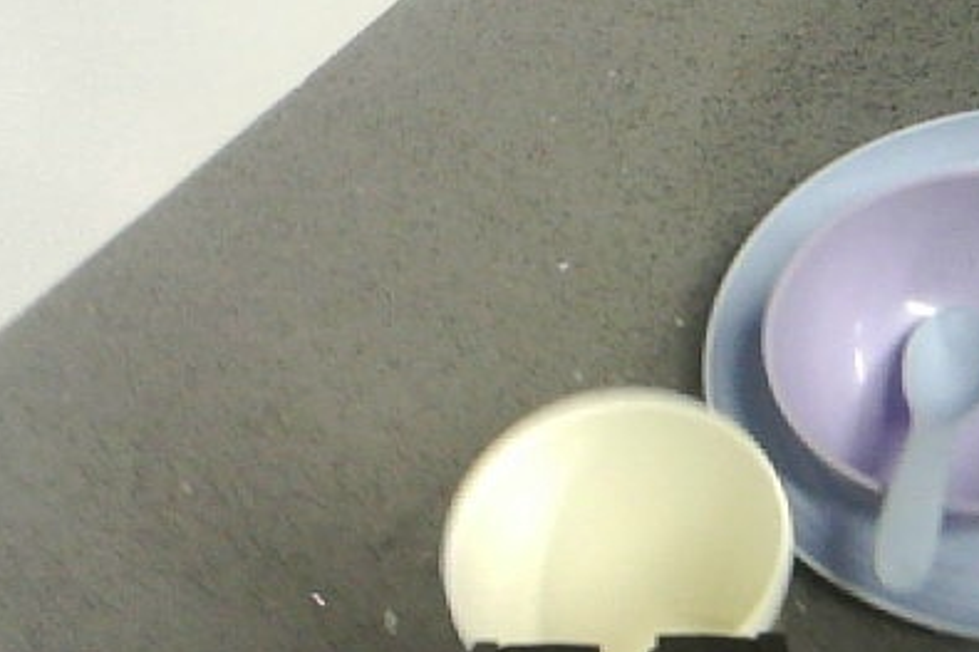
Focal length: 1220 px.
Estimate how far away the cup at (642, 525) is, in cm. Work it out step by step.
True size ≈ 9.2 cm
Edges: (457, 631), (762, 457)
Size in pixels = √((762 - 457)² + (631 - 457)²) = 351 px
Distance from the camera = focal length · true size / size in pixels = 1220 · 9.2 / 351 = 32.0 cm
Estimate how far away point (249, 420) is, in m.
0.52
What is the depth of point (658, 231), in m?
0.52
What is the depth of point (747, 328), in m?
0.45
